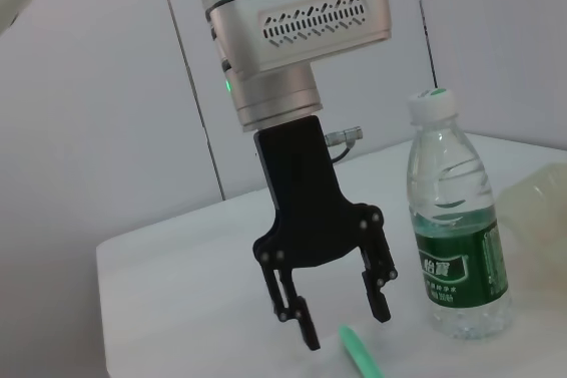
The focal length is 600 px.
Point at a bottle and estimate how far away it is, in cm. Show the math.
Position in the image: (453, 229)
Edge pixels: (431, 90), (474, 337)
Size in pixels = √((474 − 431)² + (337 − 90)²) = 251 px
True size ≈ 17.7 cm
Depth = focal length × true size ÷ size in pixels = 600 × 17.7 ÷ 251 = 42.3 cm
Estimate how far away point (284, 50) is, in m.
0.345
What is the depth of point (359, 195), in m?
0.840
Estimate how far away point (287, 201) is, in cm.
38.9
